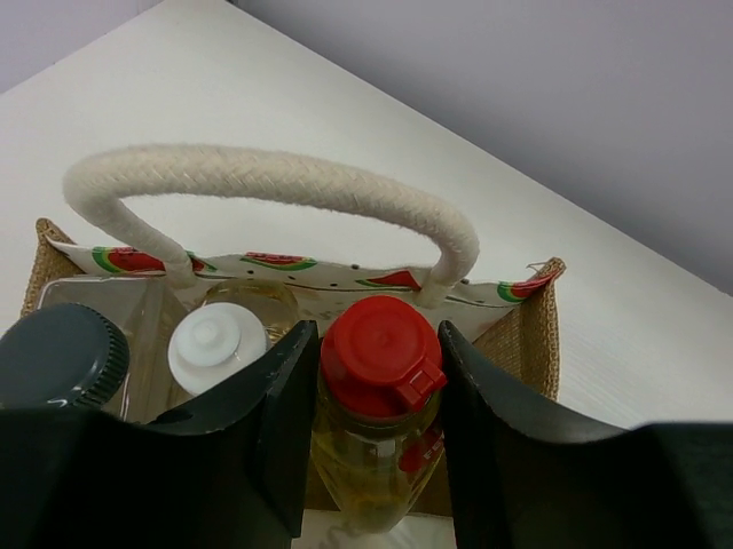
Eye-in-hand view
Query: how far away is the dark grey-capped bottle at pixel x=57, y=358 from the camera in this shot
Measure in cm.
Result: 13.2 centimeters
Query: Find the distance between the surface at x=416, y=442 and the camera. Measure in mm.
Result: 123 millimeters
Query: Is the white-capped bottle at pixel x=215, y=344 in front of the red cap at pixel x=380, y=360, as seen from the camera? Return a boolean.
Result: false
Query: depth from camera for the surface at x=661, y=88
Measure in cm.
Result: 31.3 centimeters
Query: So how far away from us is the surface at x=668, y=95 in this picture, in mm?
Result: 313 millimeters
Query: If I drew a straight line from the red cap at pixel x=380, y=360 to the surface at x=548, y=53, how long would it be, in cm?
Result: 33.3 centimeters
